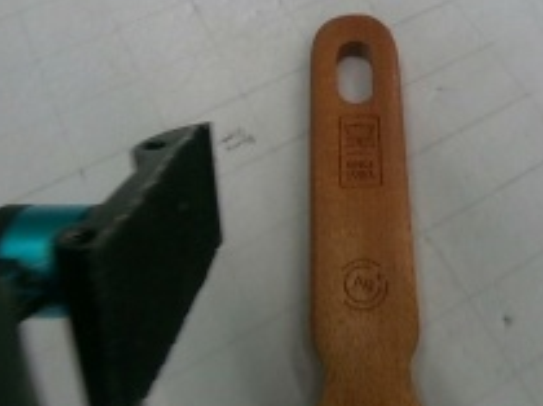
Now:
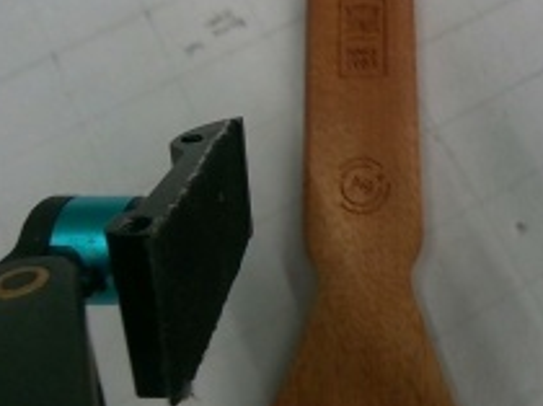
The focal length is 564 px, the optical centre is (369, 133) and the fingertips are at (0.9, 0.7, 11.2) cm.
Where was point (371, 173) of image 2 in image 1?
[371, 273]
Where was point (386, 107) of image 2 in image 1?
[383, 213]
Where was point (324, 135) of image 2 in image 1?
[328, 239]
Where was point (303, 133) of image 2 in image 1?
[310, 237]
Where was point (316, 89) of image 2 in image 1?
[320, 198]
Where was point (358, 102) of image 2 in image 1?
[357, 209]
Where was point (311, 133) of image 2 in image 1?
[317, 237]
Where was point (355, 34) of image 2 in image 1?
[354, 149]
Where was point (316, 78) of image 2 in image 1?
[320, 189]
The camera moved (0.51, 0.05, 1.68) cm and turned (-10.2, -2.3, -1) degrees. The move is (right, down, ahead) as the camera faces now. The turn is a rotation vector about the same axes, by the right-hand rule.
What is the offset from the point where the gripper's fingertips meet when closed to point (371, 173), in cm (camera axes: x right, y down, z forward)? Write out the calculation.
Same point in image 1: (371, 273)
Lens distortion: small
Corrected for the turn = (371, 273) rotated by (10.2, 2.3, 1) degrees = (392, 170)
Disparity in x = 392 - 371 = 21 px
Pixels from centre = 392 - 369 = 23 px
Depth = (focal length * move right - pixels from centre * move ahead) / disparity = (564 * 0.51 - 23 * 1.68) / 21 = (287.64 - 38.64) / 21 = 249 / 21 = 11.9 cm
Right of the camera = (x - centre x) * depth / focal length = (371 - 369) * 11.9 / 564 = 0.0 cm
Down from the camera = (y - centre y) * depth / focal length = (173 - 133) * 11.9 / 564 = 0.8 cm
From the fingertips = (right, down, depth) - fingertips = (0.0, 0.8, 11.9) - (0.9, 0.7, 11.2) = (-0.9, 0.1, 0.7) cm
Would closing now pinch that exact spot? maybe
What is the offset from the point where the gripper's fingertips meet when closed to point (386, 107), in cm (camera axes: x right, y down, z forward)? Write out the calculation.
Same point in image 1: (383, 213)
Lens distortion: small
Corrected for the turn = (383, 213) rotated by (10.2, 2.3, 1) degrees = (405, 113)
Disparity in x = 405 - 386 = 19 px
Pixels from centre = 405 - 369 = 36 px
Depth = (focal length * move right - pixels from centre * move ahead) / disparity = (564 * 0.51 - 36 * 1.68) / 19 = (287.64 - 60.48) / 19 = 227.16 / 19 = 12.0 cm
Right of the camera = (x - centre x) * depth / focal length = (386 - 369) * 12.0 / 564 = 0.4 cm
Down from the camera = (y - centre y) * depth / focal length = (107 - 133) * 12.0 / 564 = -0.6 cm
From the fingertips = (right, down, depth) - fingertips = (0.4, -0.6, 12.0) - (0.9, 0.7, 11.2) = (-0.5, -1.3, 0.8) cm
Would closing now pinch that exact spot? maybe
